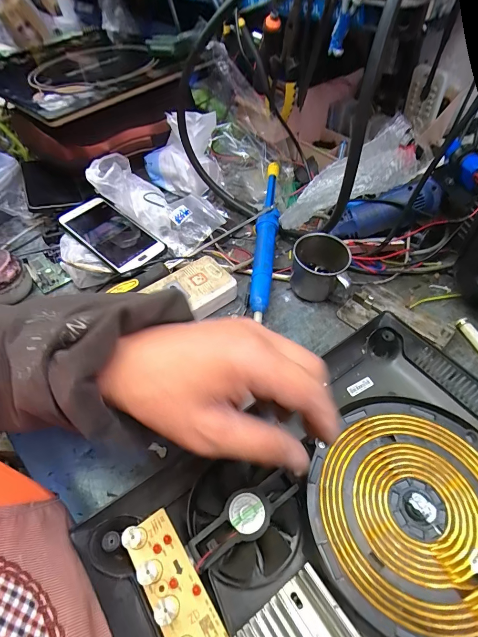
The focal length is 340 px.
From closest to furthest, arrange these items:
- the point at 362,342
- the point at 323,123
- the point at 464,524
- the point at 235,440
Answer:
the point at 235,440 < the point at 464,524 < the point at 362,342 < the point at 323,123

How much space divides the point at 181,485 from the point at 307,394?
0.171 meters

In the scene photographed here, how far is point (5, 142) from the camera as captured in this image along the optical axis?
582mm

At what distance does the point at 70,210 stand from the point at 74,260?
99 mm

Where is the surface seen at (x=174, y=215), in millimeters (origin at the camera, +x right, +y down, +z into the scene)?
(-92, -146, 482)

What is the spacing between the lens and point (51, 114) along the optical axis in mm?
426

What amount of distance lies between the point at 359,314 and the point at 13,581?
400 mm

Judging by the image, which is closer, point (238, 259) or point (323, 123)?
point (238, 259)

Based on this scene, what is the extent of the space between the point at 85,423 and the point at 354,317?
1.122ft

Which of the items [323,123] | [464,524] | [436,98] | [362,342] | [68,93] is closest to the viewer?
[464,524]

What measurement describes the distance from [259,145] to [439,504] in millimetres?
578

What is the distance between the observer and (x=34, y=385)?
19.8 cm

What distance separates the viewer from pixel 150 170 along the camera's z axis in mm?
585

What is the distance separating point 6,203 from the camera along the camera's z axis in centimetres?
52.8

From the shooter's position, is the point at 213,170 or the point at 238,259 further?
the point at 213,170

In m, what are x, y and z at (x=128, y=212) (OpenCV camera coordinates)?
(-0.155, -0.148, 0.474)

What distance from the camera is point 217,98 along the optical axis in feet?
1.956

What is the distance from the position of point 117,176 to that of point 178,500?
39.8cm

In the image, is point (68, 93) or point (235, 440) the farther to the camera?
point (68, 93)

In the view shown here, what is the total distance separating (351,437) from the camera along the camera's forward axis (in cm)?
29.6

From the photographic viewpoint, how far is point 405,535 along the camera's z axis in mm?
252

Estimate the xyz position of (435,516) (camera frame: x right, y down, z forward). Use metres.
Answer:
(0.150, 0.151, 0.258)

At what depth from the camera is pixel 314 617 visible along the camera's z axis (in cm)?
23.8
